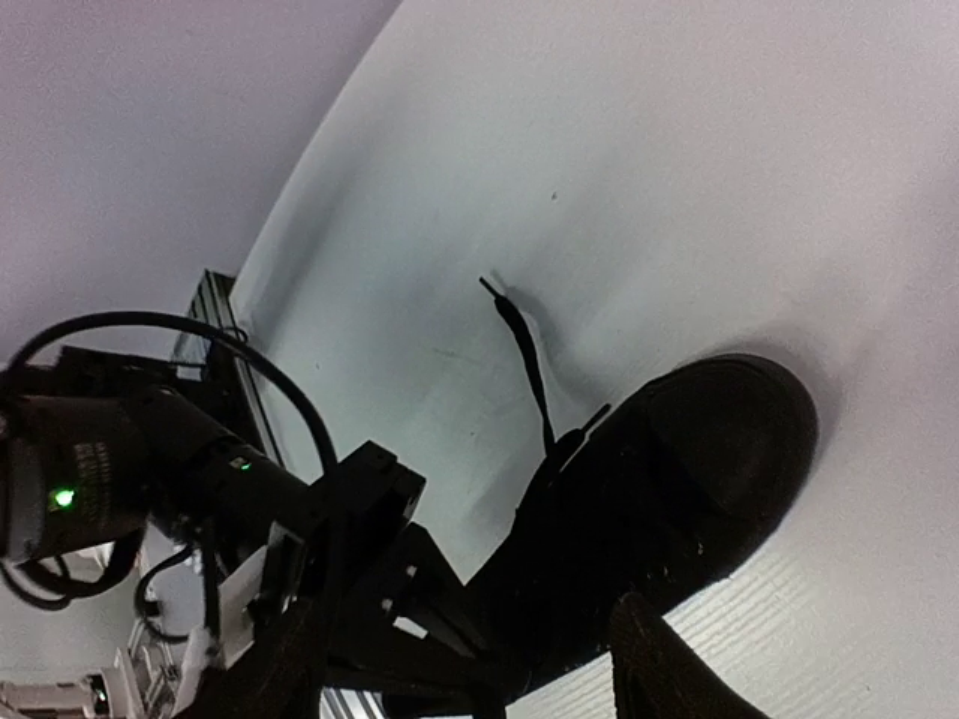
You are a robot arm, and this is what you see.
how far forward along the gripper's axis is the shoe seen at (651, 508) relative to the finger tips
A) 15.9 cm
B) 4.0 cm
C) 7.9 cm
C) 7.9 cm
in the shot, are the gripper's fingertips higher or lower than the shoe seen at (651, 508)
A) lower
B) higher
A) lower
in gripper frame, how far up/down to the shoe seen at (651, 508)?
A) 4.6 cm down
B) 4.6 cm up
A) 4.6 cm down
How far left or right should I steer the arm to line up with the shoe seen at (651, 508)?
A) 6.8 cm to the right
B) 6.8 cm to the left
A) 6.8 cm to the right
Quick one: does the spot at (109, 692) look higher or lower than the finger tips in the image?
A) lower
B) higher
A) lower
